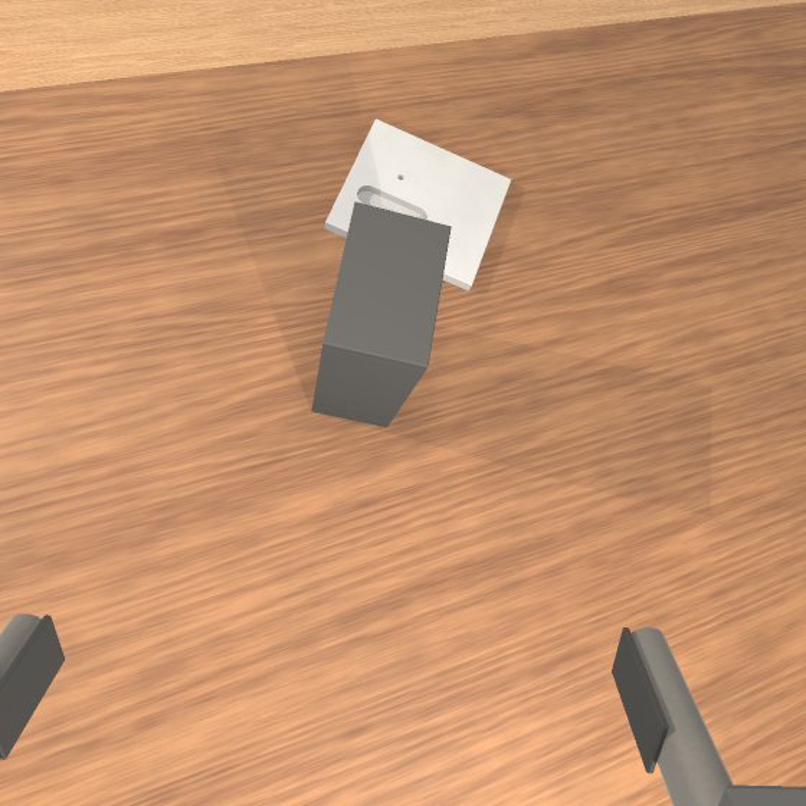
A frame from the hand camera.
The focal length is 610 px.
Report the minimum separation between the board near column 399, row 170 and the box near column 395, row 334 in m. about 0.045 m
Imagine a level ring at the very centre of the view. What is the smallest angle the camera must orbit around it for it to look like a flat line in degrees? about 71 deg
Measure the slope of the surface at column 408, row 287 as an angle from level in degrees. about 0 deg
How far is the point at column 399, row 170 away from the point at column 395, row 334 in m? about 0.226 m
